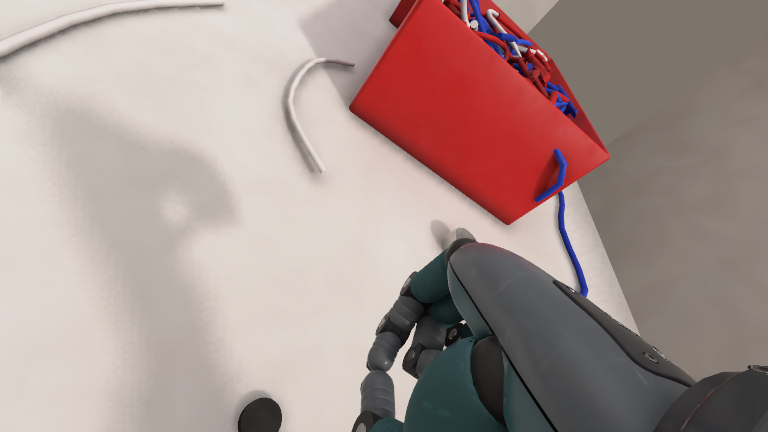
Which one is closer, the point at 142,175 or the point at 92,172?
the point at 92,172

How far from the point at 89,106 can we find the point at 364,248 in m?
0.35

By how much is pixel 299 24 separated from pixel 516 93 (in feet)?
1.60

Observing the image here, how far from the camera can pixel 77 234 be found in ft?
0.93

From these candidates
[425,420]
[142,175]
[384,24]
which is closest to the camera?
[425,420]

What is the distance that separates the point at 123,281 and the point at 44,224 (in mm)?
76

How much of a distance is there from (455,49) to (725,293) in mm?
2325

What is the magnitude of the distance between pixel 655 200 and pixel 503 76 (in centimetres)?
268.9

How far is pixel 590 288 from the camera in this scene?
83.2 centimetres

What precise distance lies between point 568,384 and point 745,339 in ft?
8.14

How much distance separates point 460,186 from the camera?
0.71 m

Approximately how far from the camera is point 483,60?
53.9 centimetres

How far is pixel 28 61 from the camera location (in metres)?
0.34

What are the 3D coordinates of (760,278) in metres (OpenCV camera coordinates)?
(1.994, 0.331, 1.763)

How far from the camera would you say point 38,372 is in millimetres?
227

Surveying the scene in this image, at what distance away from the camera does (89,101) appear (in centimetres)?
35.5

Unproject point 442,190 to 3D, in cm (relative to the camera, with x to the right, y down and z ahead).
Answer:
(12.0, -5.2, 68.0)

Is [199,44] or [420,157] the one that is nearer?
[199,44]

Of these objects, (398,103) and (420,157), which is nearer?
(398,103)

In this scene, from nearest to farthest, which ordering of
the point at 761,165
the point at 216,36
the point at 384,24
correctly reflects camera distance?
the point at 216,36 < the point at 384,24 < the point at 761,165

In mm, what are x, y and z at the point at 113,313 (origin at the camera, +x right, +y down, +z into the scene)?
(-217, 78, 268)

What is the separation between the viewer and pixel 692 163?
2.42m

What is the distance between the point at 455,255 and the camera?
13.2 centimetres
